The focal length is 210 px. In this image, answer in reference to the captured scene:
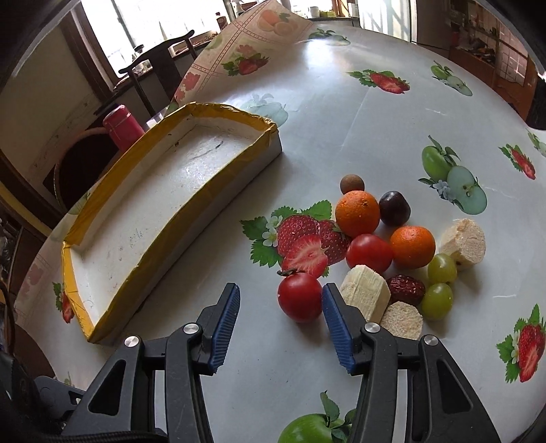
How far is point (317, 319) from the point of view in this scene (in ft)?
0.446

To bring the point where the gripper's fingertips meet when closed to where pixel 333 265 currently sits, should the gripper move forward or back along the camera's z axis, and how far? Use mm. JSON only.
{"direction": "forward", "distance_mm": 26}

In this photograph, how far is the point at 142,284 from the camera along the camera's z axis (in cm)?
15.2

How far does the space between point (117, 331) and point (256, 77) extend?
417 mm

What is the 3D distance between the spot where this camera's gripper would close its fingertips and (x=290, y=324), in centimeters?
2.9

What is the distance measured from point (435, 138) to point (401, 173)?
84mm

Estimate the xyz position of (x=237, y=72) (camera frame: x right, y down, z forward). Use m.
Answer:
(-0.080, -0.316, 0.313)

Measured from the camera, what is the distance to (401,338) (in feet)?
0.222

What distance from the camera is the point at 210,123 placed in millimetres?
270

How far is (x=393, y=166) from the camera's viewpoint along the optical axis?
17.6 cm

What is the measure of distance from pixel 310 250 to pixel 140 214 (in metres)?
0.214

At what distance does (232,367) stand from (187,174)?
0.222 metres

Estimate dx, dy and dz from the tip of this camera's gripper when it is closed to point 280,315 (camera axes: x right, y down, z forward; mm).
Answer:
(0, 22, 14)

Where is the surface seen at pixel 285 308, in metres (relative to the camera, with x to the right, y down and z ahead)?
(0.005, 0.047, 0.129)

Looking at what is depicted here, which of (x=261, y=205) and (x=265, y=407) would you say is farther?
(x=261, y=205)

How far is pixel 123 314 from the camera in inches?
5.68

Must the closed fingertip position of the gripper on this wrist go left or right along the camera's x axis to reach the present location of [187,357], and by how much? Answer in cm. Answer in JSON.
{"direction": "left", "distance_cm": 3.3}

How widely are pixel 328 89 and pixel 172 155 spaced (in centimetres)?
24.3

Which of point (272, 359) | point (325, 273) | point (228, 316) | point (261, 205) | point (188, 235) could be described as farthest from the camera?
point (261, 205)

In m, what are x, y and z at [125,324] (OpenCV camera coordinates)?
(-0.151, 0.088, 0.151)

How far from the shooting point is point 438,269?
0.116 meters

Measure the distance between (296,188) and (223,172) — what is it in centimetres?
7.0

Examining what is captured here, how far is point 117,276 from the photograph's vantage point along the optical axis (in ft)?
0.609

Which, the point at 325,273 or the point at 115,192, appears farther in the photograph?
the point at 115,192

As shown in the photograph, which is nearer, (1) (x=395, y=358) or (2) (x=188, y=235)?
(1) (x=395, y=358)

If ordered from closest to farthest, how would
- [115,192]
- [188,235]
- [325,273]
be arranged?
[325,273] → [188,235] → [115,192]

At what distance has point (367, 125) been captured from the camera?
0.198 m
